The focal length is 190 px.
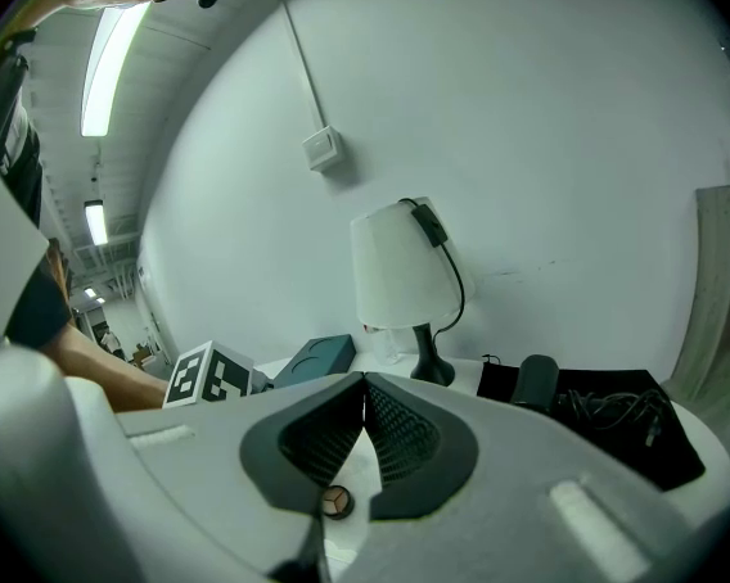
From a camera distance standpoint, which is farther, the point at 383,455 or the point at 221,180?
the point at 221,180

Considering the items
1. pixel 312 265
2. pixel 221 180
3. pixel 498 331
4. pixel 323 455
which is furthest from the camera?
pixel 221 180

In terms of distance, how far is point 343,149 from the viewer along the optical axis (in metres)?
0.420

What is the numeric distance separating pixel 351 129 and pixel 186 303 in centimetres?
167.3

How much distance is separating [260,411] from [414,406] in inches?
2.51

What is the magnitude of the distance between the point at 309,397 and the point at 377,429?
0.141 ft

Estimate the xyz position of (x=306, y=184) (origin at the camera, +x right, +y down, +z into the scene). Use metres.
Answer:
(-0.168, -0.304, 0.493)

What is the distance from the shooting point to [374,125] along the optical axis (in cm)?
37.1

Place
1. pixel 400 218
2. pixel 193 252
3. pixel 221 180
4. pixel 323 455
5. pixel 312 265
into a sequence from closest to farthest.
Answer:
pixel 323 455 < pixel 400 218 < pixel 312 265 < pixel 221 180 < pixel 193 252

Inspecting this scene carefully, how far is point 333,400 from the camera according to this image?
83 millimetres

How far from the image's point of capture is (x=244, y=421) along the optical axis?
2.35 inches

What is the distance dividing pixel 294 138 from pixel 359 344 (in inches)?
26.06

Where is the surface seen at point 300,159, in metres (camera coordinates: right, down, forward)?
(-0.190, -0.378, 0.474)

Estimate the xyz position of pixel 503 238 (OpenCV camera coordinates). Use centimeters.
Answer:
(29.7, -11.1, 35.4)

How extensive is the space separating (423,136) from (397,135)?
60 mm

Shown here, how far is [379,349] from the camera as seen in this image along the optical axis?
500 mm

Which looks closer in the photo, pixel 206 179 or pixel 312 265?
pixel 312 265

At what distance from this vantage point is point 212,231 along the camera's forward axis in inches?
29.96

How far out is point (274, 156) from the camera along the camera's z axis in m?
0.503

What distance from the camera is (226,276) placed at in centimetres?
80.4

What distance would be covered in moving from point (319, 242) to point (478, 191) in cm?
42.5

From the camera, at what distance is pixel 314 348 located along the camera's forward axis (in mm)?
578
